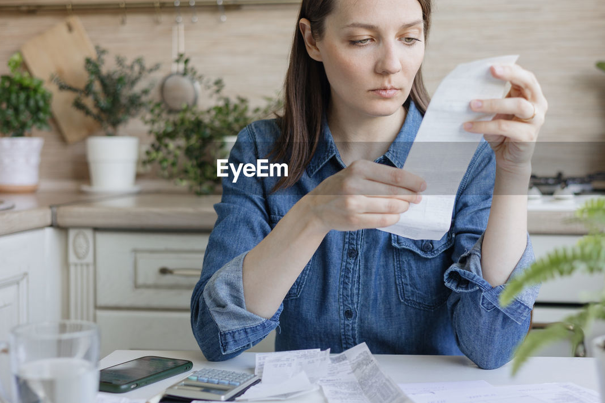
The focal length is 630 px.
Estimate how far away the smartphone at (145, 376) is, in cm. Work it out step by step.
Edges: (98, 390), (192, 361)
Actual span across the line of sight ≈ 12.1 cm
Apparent span = √((192 − 98)² + (390 − 361)²) = 98 px
Depth = focal length × actual span ÷ apparent span = 630 × 12.1 ÷ 98 = 77.8 cm
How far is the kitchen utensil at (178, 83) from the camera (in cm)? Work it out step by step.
Edges: (180, 2), (164, 105)
Actual span across the line of sight ≈ 33.9 cm
Apparent span = √((180 − 164)² + (105 − 2)²) = 104 px
Depth = focal length × actual span ÷ apparent span = 630 × 33.9 ÷ 104 = 205.4 cm
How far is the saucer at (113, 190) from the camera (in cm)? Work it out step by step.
Edges: (80, 189), (140, 189)
Actual span across the line of sight ≈ 19.2 cm
Apparent span = 140 − 80 = 60 px
Depth = focal length × actual span ÷ apparent span = 630 × 19.2 ÷ 60 = 201.6 cm
